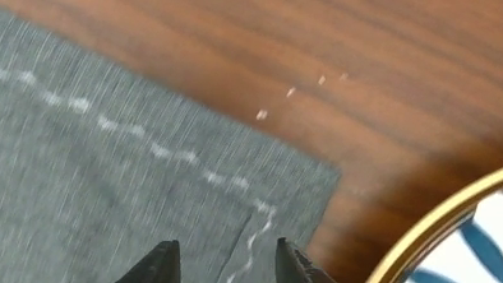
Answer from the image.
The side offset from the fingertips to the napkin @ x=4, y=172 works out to 9.0 cm to the left.
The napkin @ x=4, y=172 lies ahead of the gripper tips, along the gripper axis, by 5.3 cm.
